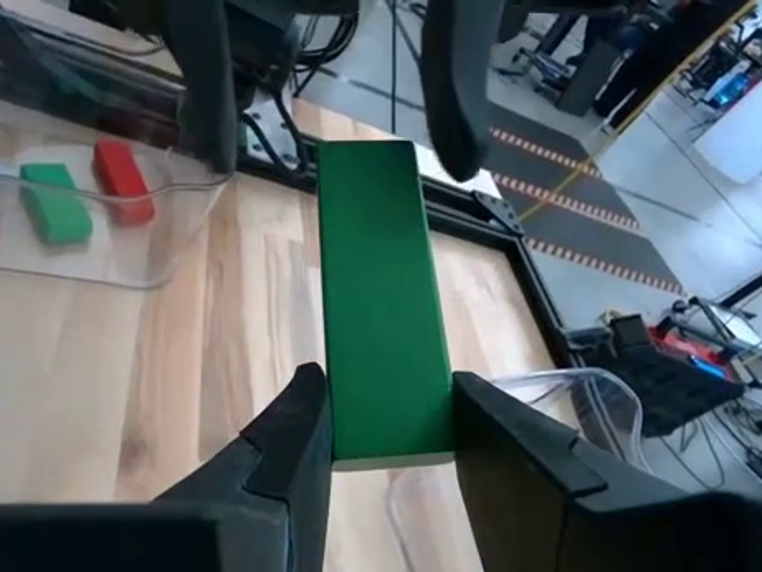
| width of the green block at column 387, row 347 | 2.4 centimetres |
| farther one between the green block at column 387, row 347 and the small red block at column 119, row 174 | the small red block |
